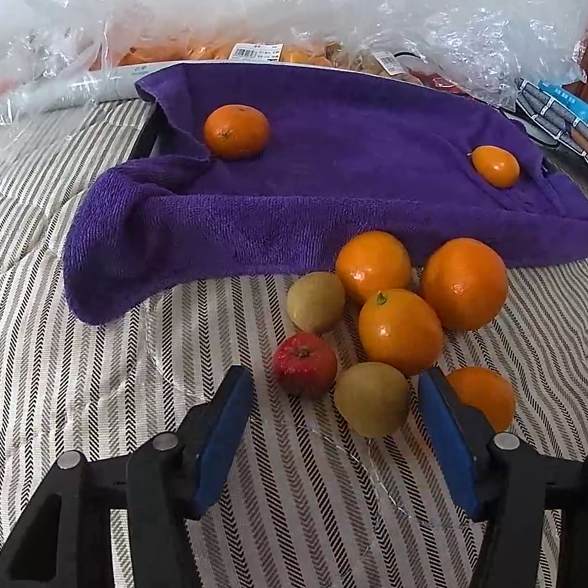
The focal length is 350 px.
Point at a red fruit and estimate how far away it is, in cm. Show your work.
Position in the image: (306, 363)
Endpoints: (273, 355), (336, 373)
Apparent size = √((336 − 273)² + (373 − 355)²) = 66 px
True size ≈ 2.3 cm
Depth = focal length × true size ÷ apparent size = 350 × 2.3 ÷ 66 = 12.2 cm
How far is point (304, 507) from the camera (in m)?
0.098
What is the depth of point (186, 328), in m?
0.133
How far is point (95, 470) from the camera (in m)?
0.061
